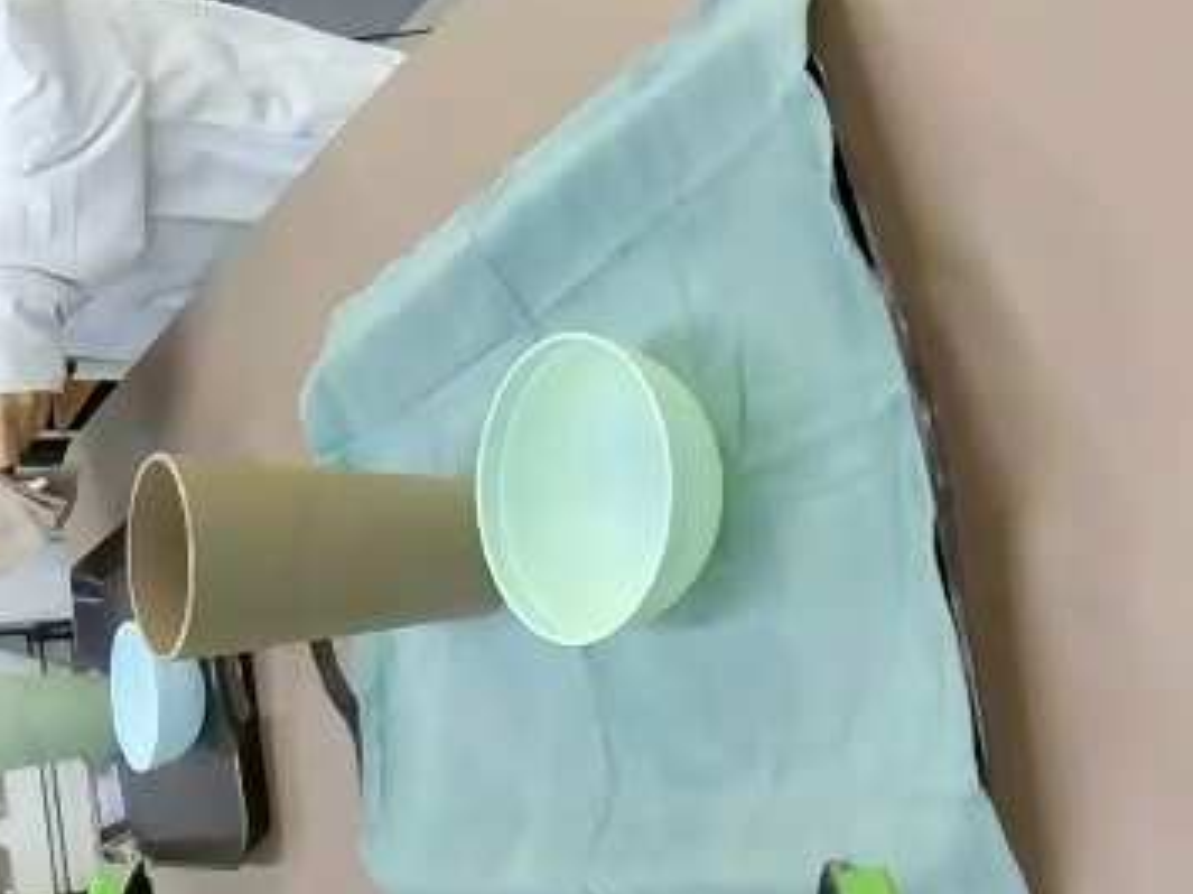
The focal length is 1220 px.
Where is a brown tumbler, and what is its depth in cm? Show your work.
Location: (247, 552)
Endpoints: (314, 468), (314, 640)
Size in the image = 640 - 468 = 172 px
Physical size ≈ 7.2 cm
Depth = focal length · physical size / size in the image = 1220 · 7.2 / 172 = 51.1 cm
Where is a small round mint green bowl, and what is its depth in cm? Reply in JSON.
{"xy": [599, 462], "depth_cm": 48.6}
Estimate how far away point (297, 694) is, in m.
0.781
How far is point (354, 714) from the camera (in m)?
0.664
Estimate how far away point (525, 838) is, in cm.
54.3
